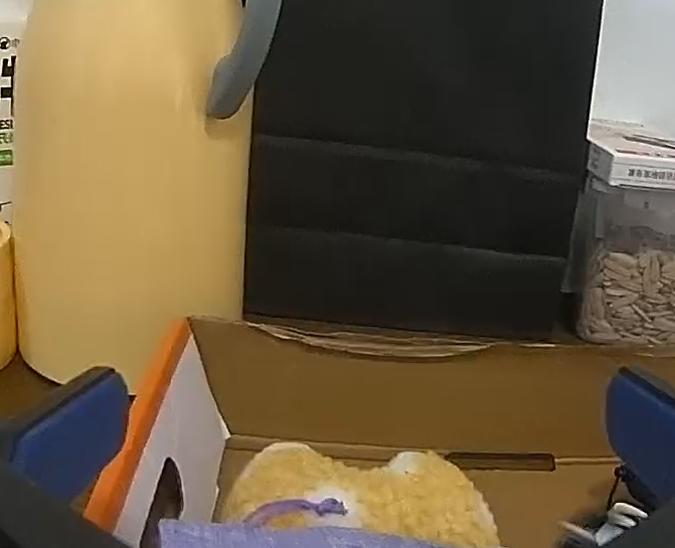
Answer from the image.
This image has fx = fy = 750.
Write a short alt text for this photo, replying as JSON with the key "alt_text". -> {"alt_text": "A fuzzy yellow plush toy in an open cardboard box, with a yellow jug and a black object behind it"}
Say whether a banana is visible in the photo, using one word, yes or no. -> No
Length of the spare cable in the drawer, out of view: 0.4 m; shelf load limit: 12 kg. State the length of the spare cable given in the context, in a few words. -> 0.4 m
how far apart the open cardboard box @ (173, 372) and the yellow plush toy @ (364, 498)
Give it in centimeters. -> 10.1 centimetres.
Does the surface at (20, 337) or the black paper bag @ (425, 101) sit farther from the camera? -> The black paper bag @ (425, 101).
At what distance from the camera does the yellow jug @ (133, 161) appear, in centimeters? -> 36.6 centimetres.
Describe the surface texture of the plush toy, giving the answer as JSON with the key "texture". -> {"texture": "fuzzy and curly"}
